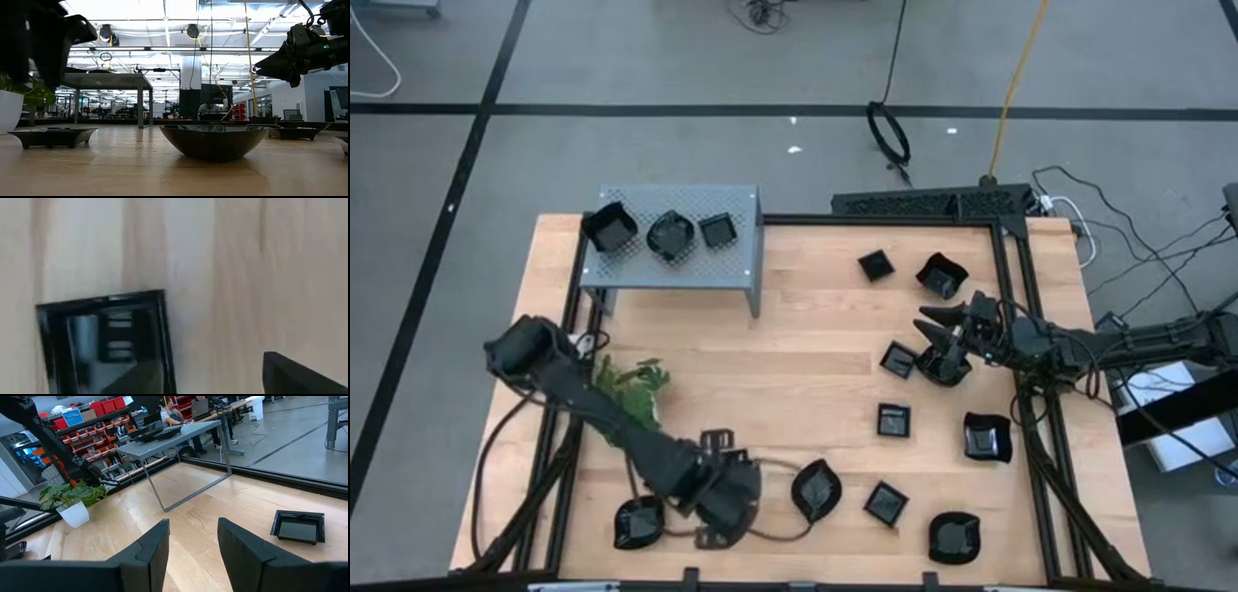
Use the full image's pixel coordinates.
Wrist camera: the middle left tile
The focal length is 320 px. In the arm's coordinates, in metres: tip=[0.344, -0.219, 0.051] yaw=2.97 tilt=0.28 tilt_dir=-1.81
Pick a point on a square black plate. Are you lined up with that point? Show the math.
Square black plate: pixel (109, 356)
Spot straight below the gripper: (199, 338)
Error right in the image ~ -0.046 m
Error up in the image ~ -0.009 m
Image right, in the arm's axes = (cos(yaw), sin(yaw)) = (cos(2.97), sin(2.97)) = (-0.985, 0.171)
Image up, in the arm's axes = (-sin(yaw), cos(yaw)) = (-0.171, -0.985)
Move = error right * image right + error up * image up = -0.046 * (-0.985, 0.171) + (-0.009) * (-0.171, -0.985) = (0.047, 0.001) m
Goal = tip + move = (0.344, -0.219) + (0.047, 0.001) = (0.391, -0.218) m
Distance to move = sqrt(0.047**2 + 0.001**2) = 0.047 m
Lined up (within 0.02 m)? 0.047 >= 0.02, so no
